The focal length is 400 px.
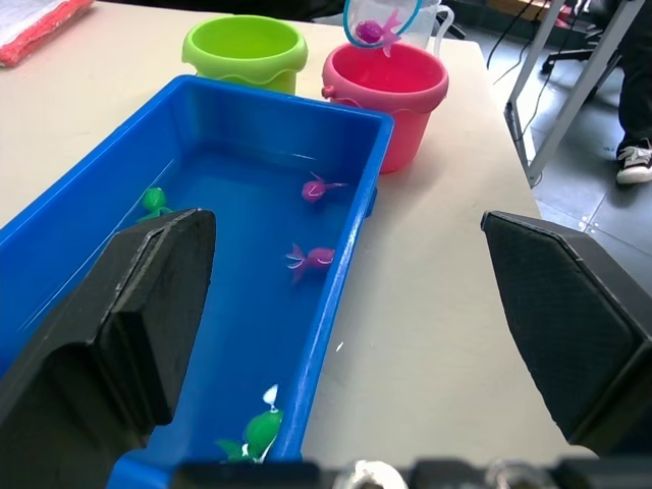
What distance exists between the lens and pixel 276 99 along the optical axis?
1.132 feet

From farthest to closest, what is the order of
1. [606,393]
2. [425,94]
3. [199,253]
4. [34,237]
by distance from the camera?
[425,94], [34,237], [199,253], [606,393]

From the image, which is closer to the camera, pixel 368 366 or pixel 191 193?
pixel 368 366

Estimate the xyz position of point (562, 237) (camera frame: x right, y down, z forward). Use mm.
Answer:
(44, -1, 73)

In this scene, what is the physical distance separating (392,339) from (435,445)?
0.073 meters

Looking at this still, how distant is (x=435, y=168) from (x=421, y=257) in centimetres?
14.0

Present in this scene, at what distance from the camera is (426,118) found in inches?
14.90

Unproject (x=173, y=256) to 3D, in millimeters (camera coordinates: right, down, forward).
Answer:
(-26, 2, 69)

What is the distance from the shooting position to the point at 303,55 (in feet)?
1.314

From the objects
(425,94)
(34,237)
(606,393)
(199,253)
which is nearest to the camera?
(606,393)

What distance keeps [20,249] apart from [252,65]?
0.239 meters

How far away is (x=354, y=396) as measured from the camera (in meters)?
0.257

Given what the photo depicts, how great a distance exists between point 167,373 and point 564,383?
0.069 metres

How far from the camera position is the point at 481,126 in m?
0.510

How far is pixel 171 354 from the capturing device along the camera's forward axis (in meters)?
0.069

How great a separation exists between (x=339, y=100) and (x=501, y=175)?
0.667ft

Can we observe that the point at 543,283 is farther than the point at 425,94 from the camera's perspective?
No

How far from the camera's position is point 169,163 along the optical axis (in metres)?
0.360

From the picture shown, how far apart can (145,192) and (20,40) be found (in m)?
0.413

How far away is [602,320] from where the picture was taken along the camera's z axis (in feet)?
0.201

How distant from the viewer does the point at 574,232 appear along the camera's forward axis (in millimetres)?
75

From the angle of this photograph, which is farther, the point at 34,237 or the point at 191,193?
the point at 191,193

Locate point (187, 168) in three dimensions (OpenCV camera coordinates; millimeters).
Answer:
(-130, -71, 379)
